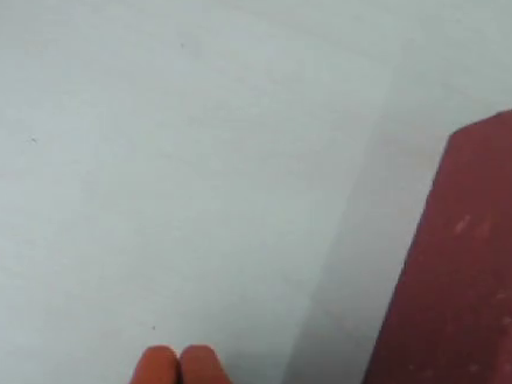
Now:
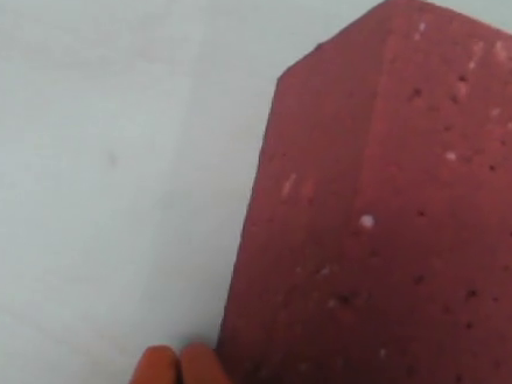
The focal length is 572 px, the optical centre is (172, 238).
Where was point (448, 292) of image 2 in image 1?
out of view
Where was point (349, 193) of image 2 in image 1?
moved
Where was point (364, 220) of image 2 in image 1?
moved
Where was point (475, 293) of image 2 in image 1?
out of view
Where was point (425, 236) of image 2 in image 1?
out of view
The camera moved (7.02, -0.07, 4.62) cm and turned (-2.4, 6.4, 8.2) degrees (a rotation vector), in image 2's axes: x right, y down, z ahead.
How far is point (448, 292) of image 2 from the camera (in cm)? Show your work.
Match in image 1: out of view, so can't triangulate
Depth by eye ~ 10.2 cm
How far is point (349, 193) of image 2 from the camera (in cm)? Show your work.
Match in image 1: it moved, so can't triangulate
Depth by eye ~ 10.1 cm
